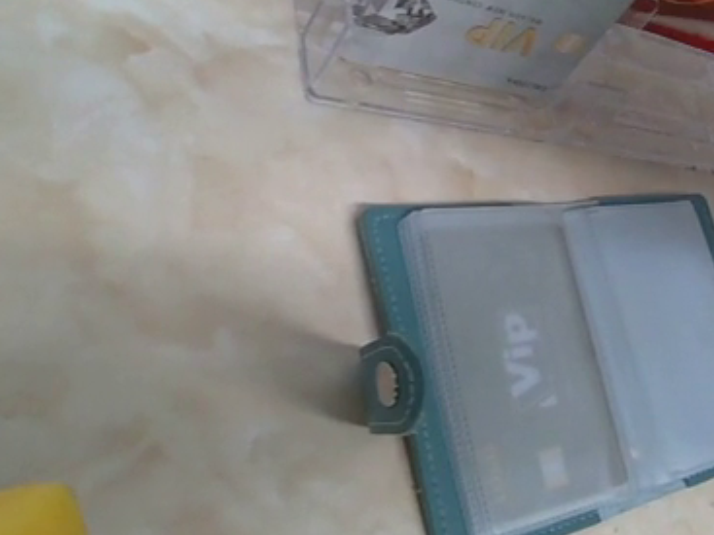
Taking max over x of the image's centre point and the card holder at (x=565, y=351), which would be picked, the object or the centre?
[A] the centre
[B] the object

[B] the object

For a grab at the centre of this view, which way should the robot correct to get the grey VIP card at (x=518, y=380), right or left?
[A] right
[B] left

[A] right

